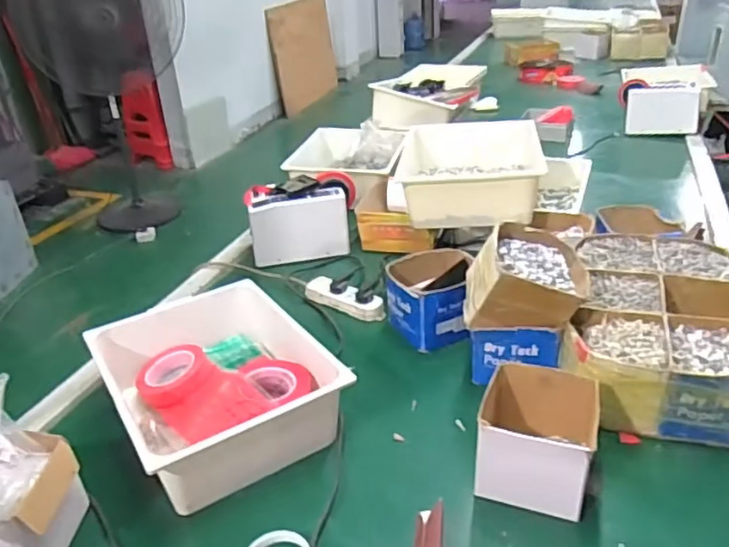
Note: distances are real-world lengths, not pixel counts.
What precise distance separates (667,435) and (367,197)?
90.3cm

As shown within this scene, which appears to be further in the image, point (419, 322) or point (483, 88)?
point (483, 88)

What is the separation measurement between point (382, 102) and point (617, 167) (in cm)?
80.8

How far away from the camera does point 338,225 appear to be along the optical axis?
4.518 ft

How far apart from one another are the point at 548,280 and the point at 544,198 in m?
0.563

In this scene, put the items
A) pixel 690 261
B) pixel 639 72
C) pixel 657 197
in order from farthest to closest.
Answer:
pixel 639 72
pixel 657 197
pixel 690 261

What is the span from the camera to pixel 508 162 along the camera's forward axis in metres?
1.432

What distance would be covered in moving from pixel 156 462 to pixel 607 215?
0.944 meters

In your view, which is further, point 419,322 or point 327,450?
point 419,322

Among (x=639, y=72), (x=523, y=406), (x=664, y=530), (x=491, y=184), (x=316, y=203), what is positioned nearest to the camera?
(x=664, y=530)

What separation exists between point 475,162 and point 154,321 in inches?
32.03

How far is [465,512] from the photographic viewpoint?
0.762 meters

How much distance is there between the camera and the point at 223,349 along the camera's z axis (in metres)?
1.045

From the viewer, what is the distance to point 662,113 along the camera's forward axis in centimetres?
196.6

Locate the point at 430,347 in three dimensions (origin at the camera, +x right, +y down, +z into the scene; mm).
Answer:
(112, 127, 1061)

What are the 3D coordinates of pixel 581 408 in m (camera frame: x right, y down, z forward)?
(0.276, 0.171, 0.792)

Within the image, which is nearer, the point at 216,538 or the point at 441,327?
the point at 216,538

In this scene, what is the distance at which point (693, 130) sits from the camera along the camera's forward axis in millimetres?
1937

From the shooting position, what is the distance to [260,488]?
808mm

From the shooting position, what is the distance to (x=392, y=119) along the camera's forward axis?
1.842 m

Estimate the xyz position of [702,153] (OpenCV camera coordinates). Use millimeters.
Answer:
(1001, -355, 1841)

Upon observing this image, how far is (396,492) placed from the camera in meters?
0.798

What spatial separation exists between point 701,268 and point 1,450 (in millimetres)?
1034
